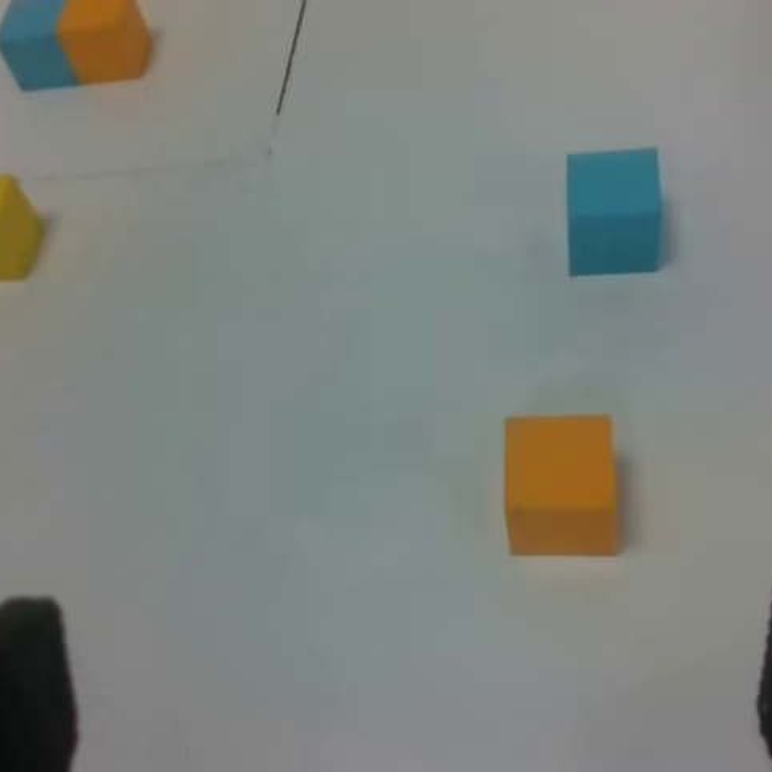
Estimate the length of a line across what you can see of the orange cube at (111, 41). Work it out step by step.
True span ≈ 5.6 cm
Edge pixels: (60, 41), (151, 41)
Span in the image = 151 - 60 = 91 px
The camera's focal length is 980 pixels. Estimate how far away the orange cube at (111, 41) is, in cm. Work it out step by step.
Distance from the camera = focal length × true span / span in the image = 980 × 5.6 / 91 = 60.3 cm
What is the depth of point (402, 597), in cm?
37.3
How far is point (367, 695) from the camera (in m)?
0.352
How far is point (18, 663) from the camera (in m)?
0.104
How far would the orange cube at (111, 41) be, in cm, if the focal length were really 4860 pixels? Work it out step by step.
Distance from the camera = focal length × true span / span in the image = 4860 × 5.6 / 91 = 299.1 cm
